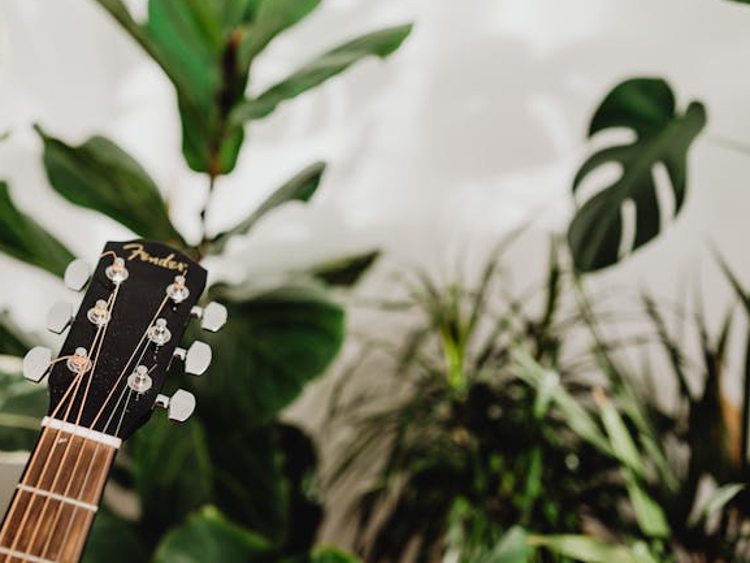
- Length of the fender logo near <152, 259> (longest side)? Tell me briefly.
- The object referred to as the fender logo near <152, 259> is roughly 0.040 m long.
